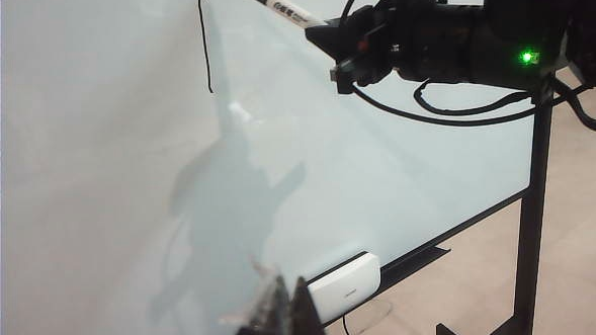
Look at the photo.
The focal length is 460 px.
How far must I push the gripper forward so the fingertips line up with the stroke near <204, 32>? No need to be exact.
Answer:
About 39 cm
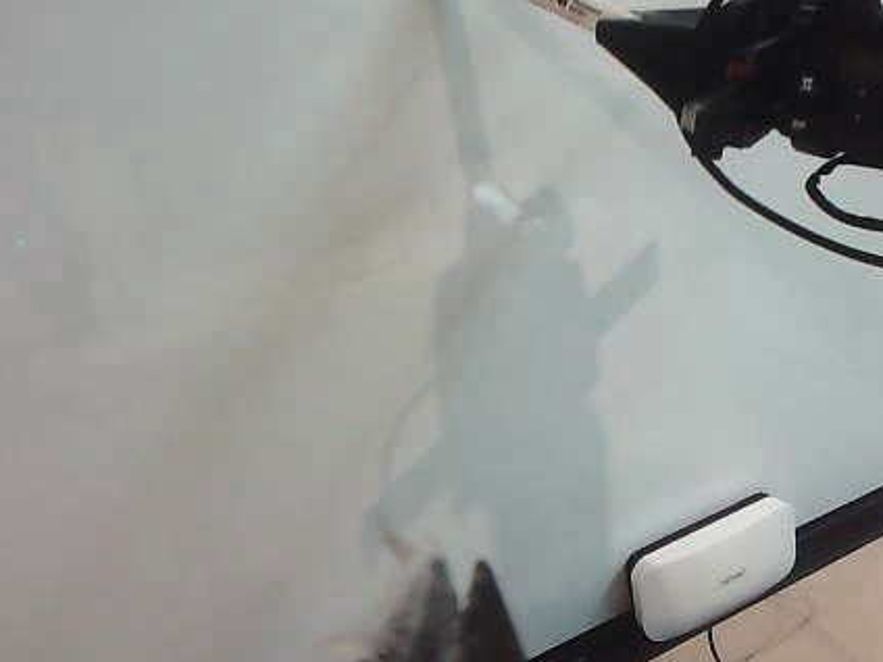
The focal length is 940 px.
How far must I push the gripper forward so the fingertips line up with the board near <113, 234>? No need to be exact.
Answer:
About 31 cm
